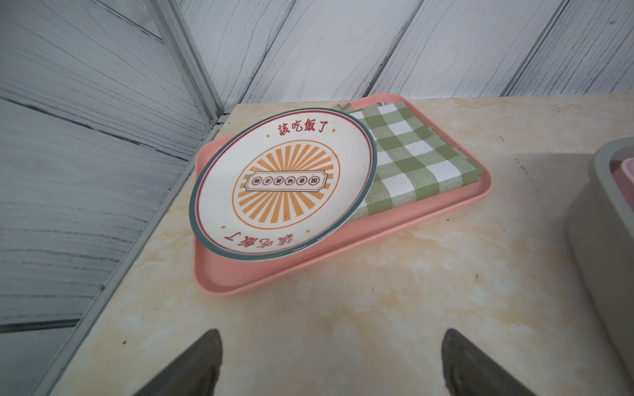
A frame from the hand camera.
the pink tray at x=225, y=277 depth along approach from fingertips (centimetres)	8.5
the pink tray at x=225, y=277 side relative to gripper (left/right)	left
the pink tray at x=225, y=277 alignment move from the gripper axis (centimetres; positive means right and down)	(-8.5, 5.0)
